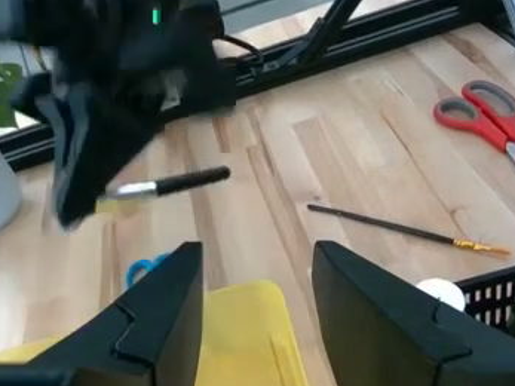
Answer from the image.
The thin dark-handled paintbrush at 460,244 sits 0.335 m from the gripper's fingertips.
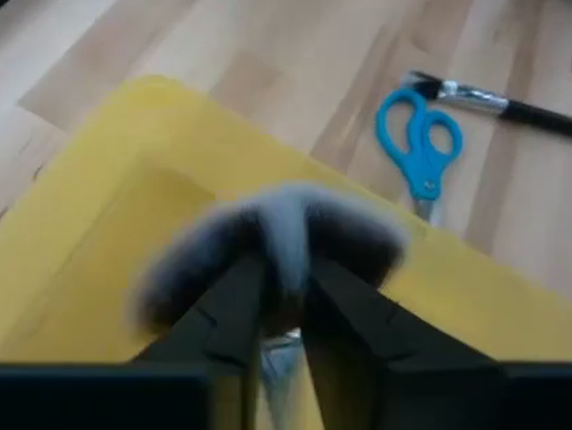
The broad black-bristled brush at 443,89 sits 0.241 m from the gripper's fingertips.
